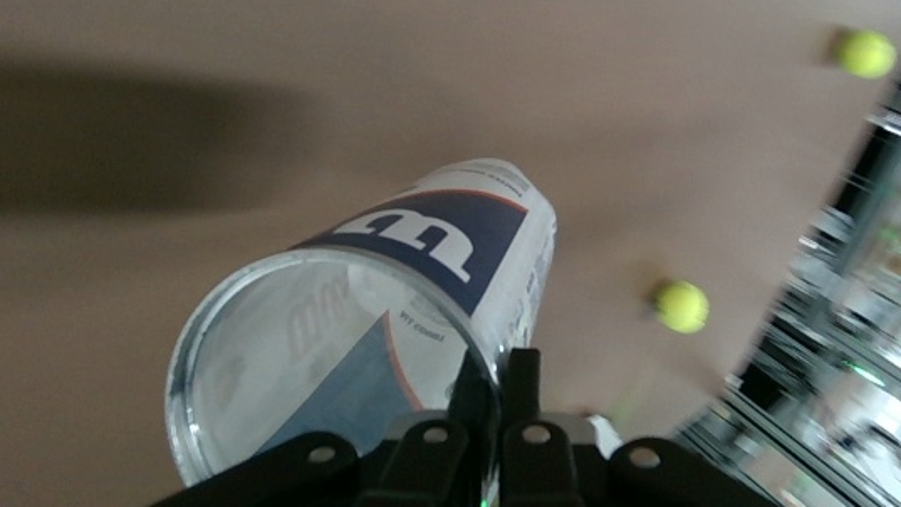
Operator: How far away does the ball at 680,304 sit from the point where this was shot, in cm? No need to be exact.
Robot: 88
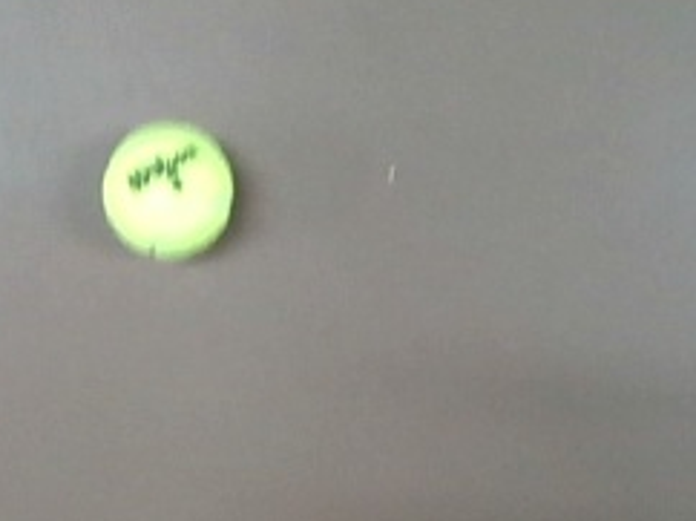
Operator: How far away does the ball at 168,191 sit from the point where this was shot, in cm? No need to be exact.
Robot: 57
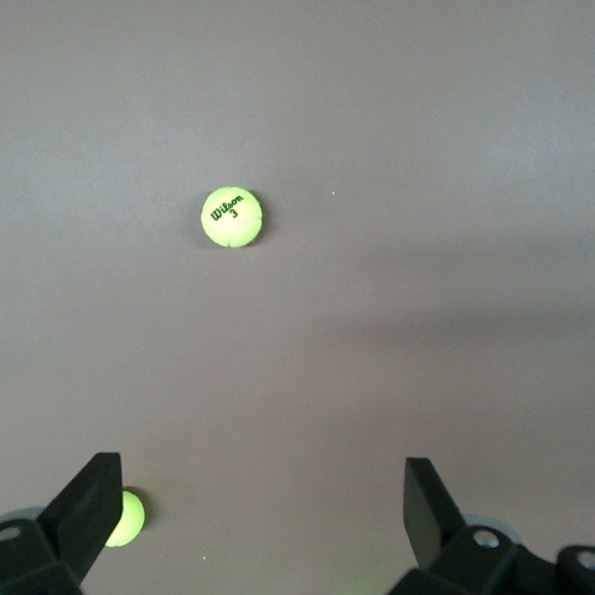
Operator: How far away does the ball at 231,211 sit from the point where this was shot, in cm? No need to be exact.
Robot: 53
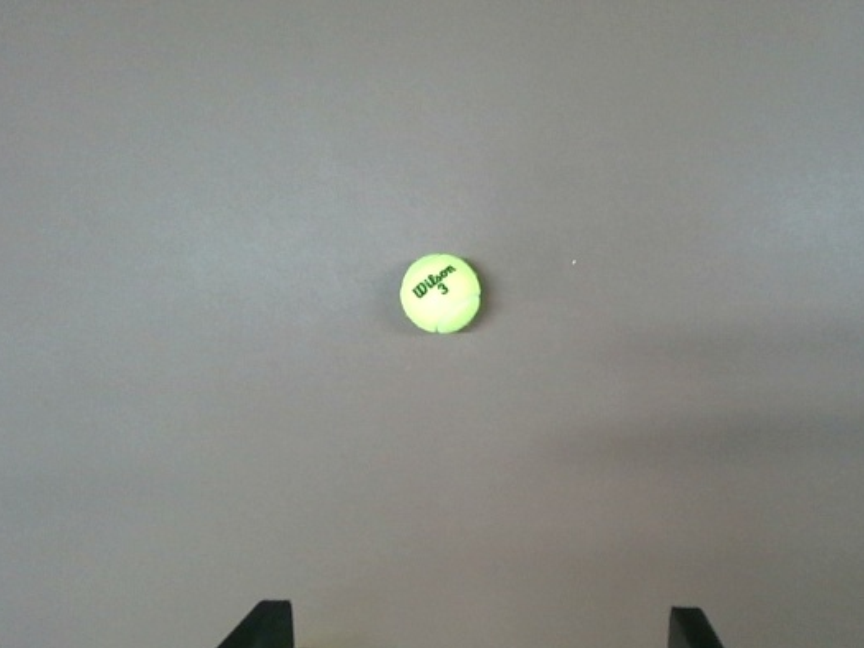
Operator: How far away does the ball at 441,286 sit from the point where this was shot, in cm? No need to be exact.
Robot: 53
